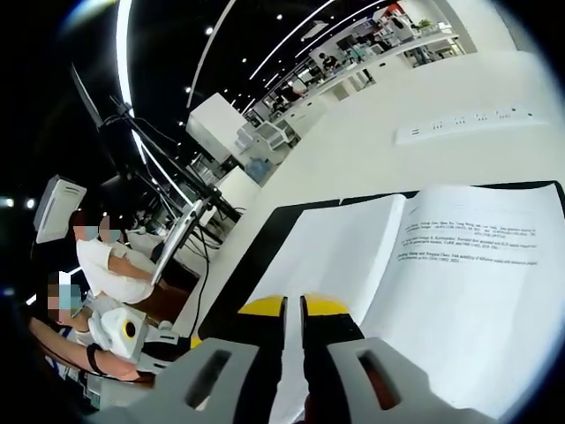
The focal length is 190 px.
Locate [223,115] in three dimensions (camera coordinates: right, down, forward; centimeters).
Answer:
(-162.0, -247.5, 388.8)

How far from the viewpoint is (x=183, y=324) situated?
357mm

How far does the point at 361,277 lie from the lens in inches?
5.85

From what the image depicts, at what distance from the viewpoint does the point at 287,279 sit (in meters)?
0.226

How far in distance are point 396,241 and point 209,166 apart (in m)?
5.120

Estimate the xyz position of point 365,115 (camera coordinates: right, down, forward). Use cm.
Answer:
(21.0, -27.8, 42.9)

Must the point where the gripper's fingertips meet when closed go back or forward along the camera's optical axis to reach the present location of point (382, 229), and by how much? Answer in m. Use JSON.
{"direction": "forward", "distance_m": 0.039}

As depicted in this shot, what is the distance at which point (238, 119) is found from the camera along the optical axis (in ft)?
13.286

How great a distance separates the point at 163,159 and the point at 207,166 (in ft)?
15.440

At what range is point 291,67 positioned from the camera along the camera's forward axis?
4.062 m

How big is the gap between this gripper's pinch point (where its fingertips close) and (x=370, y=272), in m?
0.070

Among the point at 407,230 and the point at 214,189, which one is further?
the point at 214,189

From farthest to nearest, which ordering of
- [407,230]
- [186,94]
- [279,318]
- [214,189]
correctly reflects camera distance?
1. [186,94]
2. [214,189]
3. [407,230]
4. [279,318]

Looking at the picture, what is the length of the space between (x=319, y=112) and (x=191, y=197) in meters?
2.268

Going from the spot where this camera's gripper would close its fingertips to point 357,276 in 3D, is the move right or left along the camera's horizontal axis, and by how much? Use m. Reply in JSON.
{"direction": "right", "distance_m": 0.056}

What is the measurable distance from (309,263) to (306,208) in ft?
0.396

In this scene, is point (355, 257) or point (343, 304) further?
point (355, 257)

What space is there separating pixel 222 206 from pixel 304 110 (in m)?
2.242

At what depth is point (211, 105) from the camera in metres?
3.744

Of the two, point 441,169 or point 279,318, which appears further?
point 441,169

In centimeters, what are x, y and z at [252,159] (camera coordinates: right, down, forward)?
(-82.3, -126.5, 397.0)

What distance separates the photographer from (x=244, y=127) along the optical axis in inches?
132.05

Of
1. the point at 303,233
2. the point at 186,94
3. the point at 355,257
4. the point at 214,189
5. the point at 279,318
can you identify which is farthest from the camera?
the point at 186,94

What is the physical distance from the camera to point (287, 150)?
3.167 metres

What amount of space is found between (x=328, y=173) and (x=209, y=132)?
4.285m

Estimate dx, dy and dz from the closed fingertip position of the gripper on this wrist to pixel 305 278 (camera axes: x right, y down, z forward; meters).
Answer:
(0.013, 0.010, 0.080)

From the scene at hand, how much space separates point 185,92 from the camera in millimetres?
2856
